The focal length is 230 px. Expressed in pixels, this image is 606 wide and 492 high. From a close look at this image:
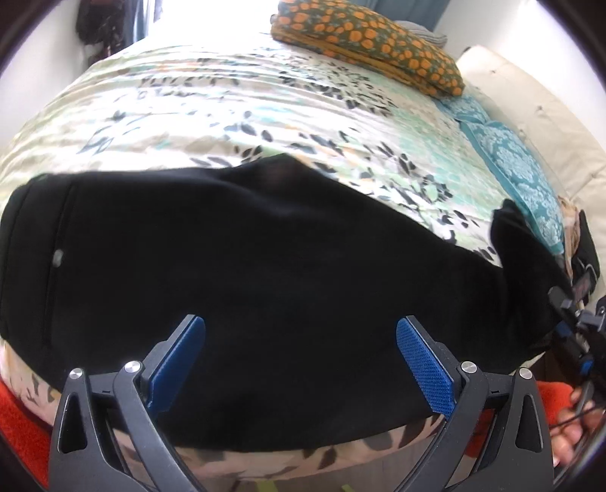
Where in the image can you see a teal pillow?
(519, 167)

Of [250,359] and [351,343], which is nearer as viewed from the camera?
[250,359]

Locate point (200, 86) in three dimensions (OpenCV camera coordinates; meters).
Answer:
(-0.187, -0.308, 0.328)

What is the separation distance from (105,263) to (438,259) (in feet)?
1.040

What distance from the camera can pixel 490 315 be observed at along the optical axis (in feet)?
0.738

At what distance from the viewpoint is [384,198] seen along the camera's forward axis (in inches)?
11.20

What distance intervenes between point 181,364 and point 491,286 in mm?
368

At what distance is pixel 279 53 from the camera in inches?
22.71

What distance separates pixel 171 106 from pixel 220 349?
0.359 metres

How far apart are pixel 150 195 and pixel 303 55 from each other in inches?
33.25

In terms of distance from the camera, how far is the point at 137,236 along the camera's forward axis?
0.455ft

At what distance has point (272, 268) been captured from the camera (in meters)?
0.171

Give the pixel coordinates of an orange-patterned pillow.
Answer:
(367,42)

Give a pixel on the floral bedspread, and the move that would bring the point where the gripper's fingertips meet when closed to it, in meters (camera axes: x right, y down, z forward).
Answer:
[227,114], offset (-0.108, -0.239, 0.165)

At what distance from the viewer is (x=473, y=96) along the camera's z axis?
0.852 meters

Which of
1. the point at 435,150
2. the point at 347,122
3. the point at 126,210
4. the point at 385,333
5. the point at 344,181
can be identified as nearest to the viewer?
the point at 126,210

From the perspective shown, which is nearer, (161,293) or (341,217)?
(161,293)

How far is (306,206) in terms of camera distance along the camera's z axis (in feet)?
0.678

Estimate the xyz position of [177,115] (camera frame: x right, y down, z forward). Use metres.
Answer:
(-0.181, -0.198, 0.267)

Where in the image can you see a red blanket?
[15, 413]

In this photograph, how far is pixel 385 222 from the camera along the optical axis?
0.224 metres
